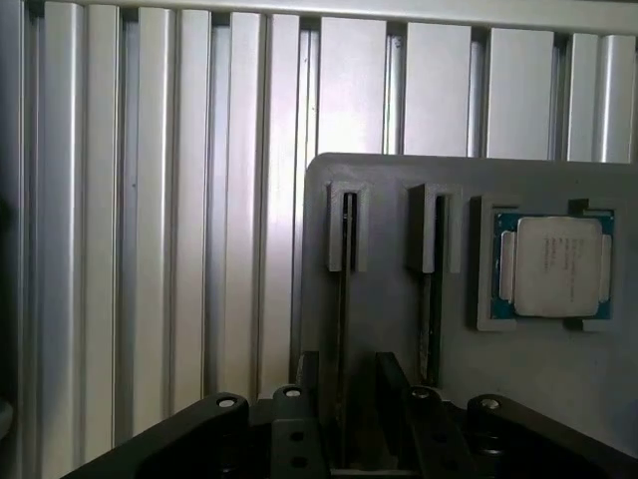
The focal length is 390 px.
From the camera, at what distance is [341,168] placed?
172 millimetres

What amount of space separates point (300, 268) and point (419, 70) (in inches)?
4.20

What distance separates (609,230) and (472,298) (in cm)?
6.5

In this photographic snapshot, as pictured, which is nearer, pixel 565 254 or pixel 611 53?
pixel 565 254

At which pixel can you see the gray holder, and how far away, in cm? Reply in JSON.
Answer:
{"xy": [538, 384], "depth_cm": 17.9}

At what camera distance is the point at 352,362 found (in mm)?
174

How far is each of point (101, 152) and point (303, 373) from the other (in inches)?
5.26

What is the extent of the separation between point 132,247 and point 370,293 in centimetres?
11.0

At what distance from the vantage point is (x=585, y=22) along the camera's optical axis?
18.4 centimetres

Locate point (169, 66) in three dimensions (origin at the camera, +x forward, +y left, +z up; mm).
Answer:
(175, 67, 80)

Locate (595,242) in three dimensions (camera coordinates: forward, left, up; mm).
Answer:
(165, -118, 0)

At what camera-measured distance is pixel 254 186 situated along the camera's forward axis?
0.589 feet

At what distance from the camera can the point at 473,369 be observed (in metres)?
0.177

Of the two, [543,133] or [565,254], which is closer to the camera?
[565,254]

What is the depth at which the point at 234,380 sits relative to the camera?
0.593 ft

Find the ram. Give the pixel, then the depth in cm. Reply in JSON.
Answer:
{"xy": [345, 269], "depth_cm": 15.1}

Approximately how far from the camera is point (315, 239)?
0.173 m

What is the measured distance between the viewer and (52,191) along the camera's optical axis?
17.4 cm
